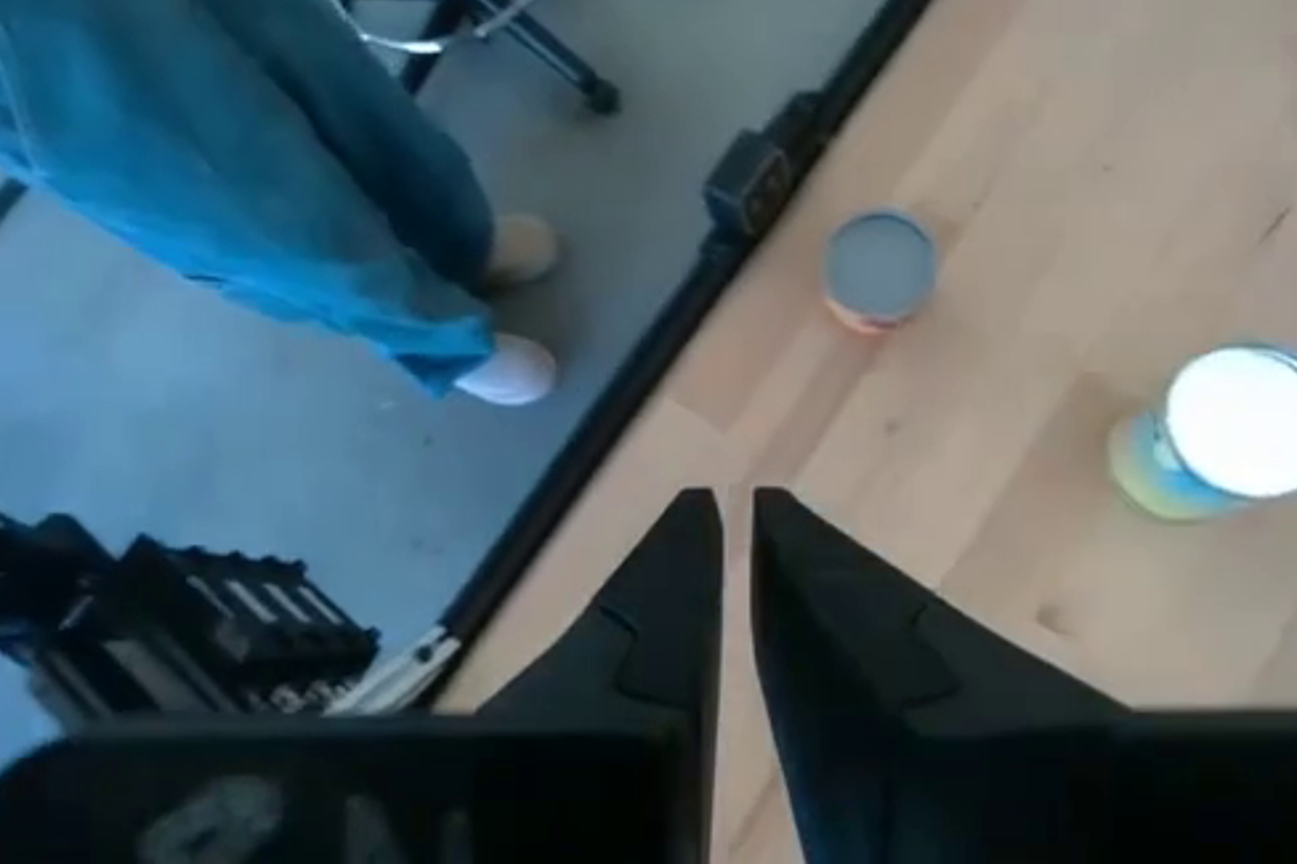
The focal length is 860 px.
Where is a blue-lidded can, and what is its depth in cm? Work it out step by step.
Position in the image: (1231, 447)
Edge pixels: (1202, 355), (1245, 503)
Size in pixels = √((1245 − 1202)² + (503 − 355)²) = 154 px
Actual size ≈ 6.4 cm
Distance from the camera = focal length × actual size / size in pixels = 860 × 6.4 / 154 = 35.7 cm
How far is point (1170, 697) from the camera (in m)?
0.417
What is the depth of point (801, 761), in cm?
8.5
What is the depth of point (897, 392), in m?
0.488
